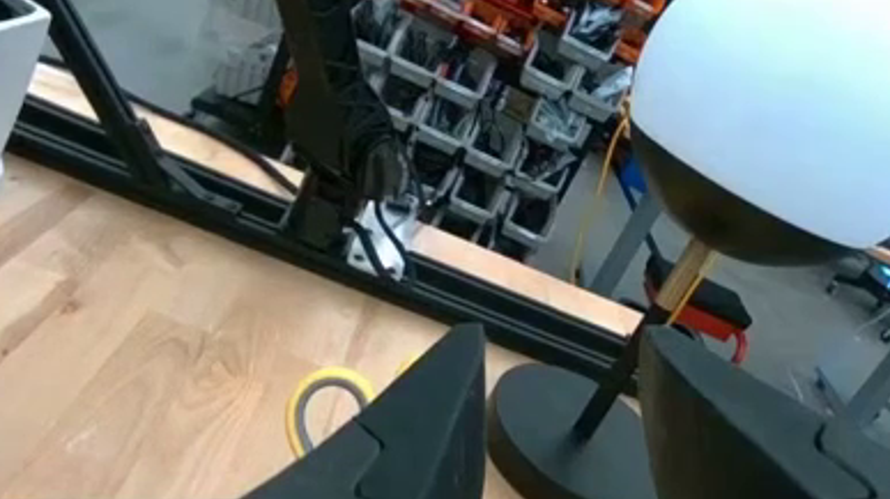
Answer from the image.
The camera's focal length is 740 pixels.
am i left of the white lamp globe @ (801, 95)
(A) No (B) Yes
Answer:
B
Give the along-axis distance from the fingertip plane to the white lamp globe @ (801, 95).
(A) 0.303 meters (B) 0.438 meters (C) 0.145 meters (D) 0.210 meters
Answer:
A
